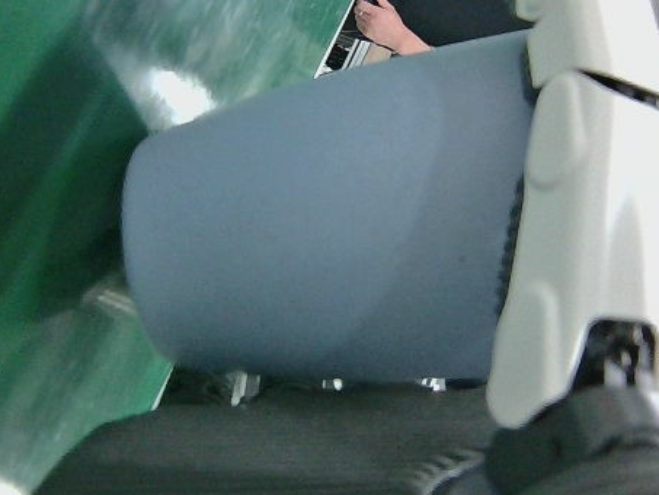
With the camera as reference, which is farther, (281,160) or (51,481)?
(281,160)

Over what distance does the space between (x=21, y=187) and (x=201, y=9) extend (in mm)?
85

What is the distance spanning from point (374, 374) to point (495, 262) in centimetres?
4.8

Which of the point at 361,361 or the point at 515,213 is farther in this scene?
the point at 361,361

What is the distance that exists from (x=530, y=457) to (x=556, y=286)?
2.4 centimetres

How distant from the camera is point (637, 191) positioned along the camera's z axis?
0.105 metres

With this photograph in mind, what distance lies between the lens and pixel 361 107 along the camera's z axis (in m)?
0.167

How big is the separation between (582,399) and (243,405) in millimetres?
60

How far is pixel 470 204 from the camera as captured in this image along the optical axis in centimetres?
14.6

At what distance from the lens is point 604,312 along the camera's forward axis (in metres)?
0.092

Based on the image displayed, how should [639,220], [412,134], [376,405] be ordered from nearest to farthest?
[639,220]
[376,405]
[412,134]

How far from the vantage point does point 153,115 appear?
19.4cm

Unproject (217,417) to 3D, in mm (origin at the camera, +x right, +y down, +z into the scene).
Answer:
(-20, 30, 119)

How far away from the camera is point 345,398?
12.7 centimetres

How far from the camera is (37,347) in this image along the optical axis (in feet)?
0.603

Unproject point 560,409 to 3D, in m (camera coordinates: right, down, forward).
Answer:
(0.032, 0.022, 0.095)

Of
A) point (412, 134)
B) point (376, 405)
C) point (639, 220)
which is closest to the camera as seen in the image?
point (639, 220)

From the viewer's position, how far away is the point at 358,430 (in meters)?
0.116

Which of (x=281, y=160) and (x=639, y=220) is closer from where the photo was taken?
(x=639, y=220)

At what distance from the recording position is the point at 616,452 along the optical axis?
0.297 ft

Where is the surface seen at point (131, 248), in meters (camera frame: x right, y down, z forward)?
(-0.053, 0.000, 0.181)

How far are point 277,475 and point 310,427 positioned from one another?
0.046 feet

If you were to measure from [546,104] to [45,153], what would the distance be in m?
0.105
